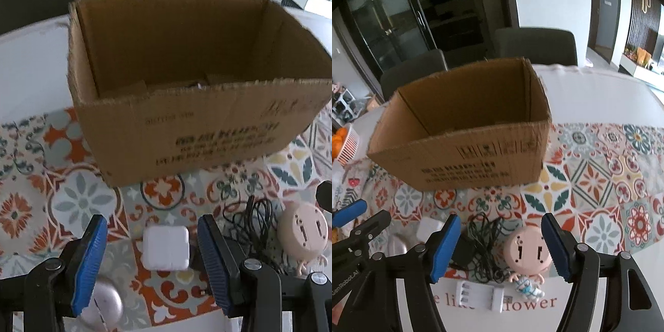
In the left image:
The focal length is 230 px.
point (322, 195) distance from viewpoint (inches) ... 4.9
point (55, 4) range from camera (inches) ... 16.1
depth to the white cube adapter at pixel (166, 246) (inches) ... 8.3
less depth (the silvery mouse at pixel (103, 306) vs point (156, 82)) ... silvery mouse at pixel (103, 306)
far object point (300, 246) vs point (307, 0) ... point (307, 0)
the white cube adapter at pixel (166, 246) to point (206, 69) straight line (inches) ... 9.6
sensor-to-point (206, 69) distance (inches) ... 12.2
